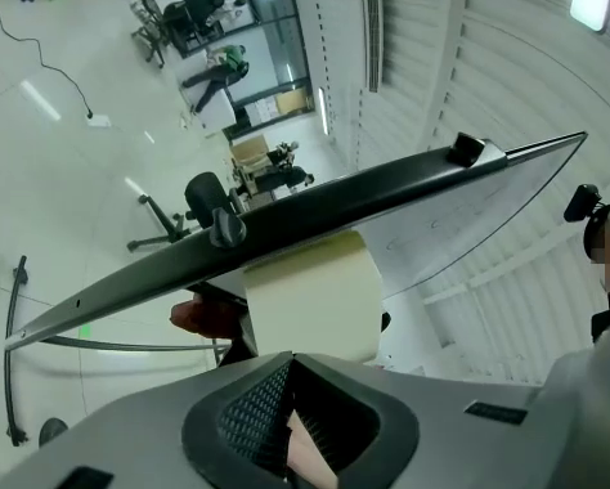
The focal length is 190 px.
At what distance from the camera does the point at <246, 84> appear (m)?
3.558 m
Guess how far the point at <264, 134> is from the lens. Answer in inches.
185.5 in
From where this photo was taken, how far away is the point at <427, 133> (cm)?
194.4 cm
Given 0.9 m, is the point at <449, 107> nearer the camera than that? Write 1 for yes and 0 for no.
0
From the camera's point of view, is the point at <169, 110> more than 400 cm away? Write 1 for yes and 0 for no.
0
